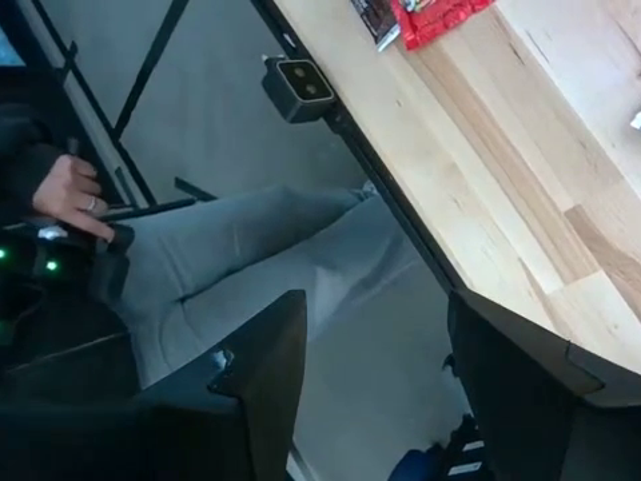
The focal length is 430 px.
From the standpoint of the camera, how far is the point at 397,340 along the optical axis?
149.4 centimetres

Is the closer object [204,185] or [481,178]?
[481,178]

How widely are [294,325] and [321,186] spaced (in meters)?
1.451

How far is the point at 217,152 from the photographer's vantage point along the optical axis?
1842 millimetres

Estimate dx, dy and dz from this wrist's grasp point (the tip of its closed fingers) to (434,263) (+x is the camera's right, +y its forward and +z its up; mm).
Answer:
(81, 260, -2)

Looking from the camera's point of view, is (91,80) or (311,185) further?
(91,80)

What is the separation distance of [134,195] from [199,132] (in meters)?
0.723

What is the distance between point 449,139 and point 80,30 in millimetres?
2533

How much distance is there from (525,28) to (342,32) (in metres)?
0.150

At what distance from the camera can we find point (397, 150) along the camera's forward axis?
363mm

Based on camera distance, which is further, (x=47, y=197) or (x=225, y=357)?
(x=47, y=197)

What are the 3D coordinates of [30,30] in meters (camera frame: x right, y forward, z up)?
(-1.591, 2.469, 1.155)

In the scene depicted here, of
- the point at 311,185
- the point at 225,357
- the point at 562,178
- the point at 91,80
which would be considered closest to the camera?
the point at 225,357

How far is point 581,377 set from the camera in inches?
2.44

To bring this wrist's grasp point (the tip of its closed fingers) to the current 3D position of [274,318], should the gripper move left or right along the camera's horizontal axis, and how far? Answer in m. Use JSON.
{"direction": "left", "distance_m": 0.027}

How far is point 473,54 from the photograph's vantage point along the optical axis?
302mm

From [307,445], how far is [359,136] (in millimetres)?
1941

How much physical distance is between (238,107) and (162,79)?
1.652 feet

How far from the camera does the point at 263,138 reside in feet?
5.374

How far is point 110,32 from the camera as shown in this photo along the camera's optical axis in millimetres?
2104

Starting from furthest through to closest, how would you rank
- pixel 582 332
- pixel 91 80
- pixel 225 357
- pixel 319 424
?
pixel 91 80
pixel 319 424
pixel 582 332
pixel 225 357

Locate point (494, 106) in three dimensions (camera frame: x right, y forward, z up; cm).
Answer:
(12.5, 30.3, 9.6)

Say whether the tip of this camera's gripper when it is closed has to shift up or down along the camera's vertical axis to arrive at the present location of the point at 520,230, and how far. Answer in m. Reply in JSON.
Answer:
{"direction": "up", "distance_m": 0.026}

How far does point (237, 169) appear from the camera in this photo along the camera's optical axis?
5.862ft

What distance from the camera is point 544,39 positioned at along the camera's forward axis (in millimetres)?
272

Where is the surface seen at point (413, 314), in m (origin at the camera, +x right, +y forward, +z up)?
(0.307, 1.420, -0.244)

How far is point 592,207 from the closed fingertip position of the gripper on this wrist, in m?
0.243
